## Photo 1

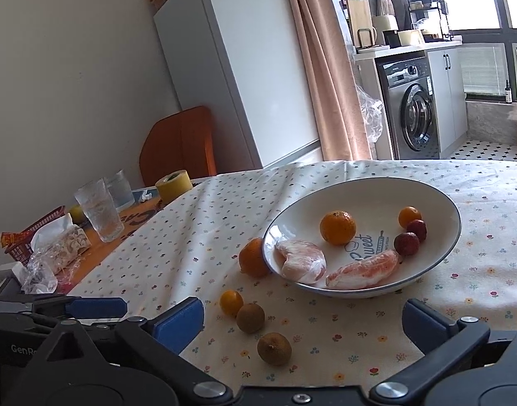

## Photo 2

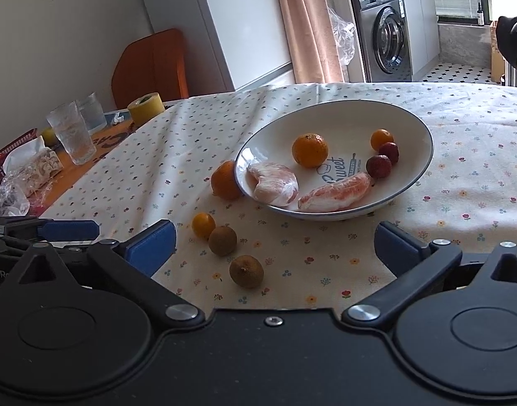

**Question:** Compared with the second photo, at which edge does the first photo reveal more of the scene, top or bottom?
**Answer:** Top

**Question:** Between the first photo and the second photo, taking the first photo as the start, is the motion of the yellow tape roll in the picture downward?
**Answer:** No

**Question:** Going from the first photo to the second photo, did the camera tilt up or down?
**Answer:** Down

